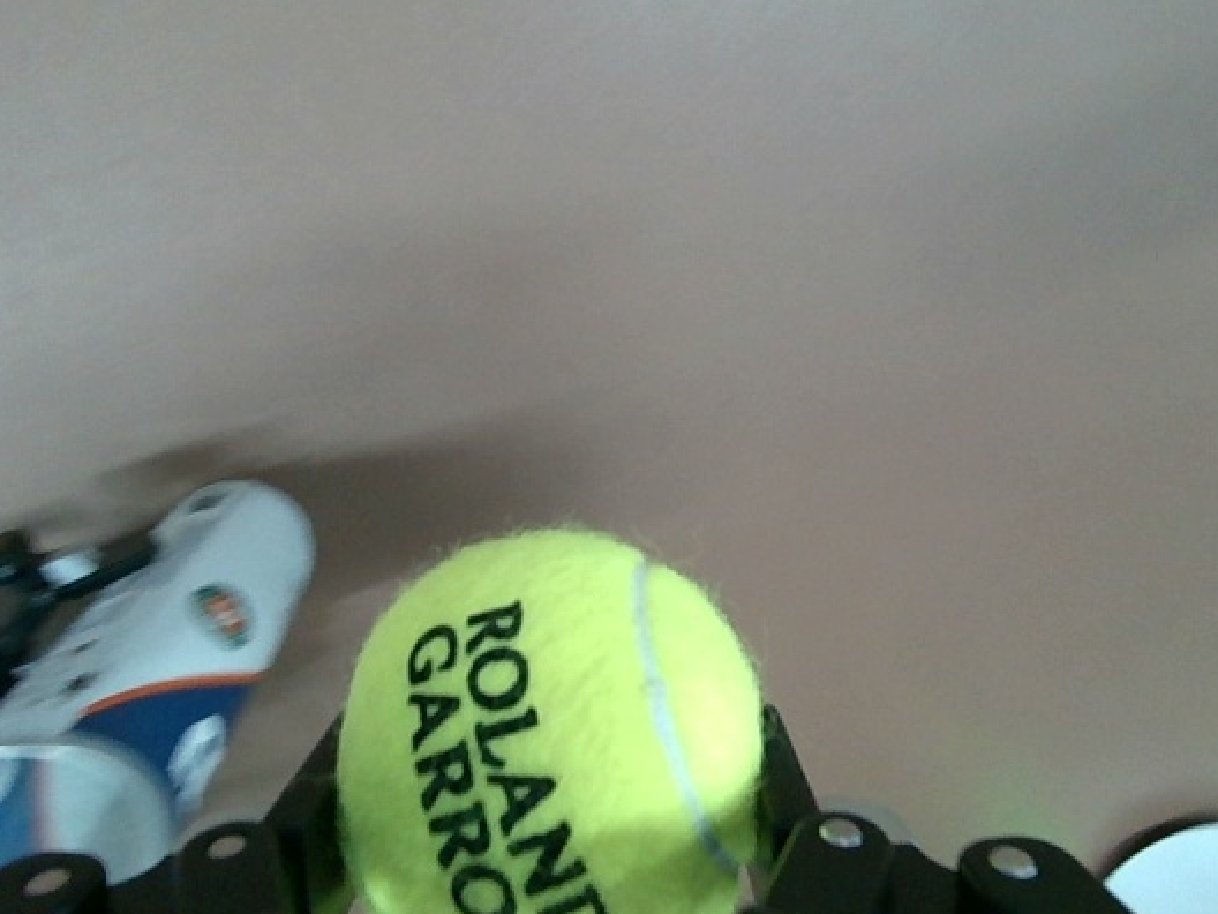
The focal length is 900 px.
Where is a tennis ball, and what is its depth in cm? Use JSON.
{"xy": [547, 772], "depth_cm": 11.1}
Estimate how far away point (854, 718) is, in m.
0.527
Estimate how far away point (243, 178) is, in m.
0.403
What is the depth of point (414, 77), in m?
0.392
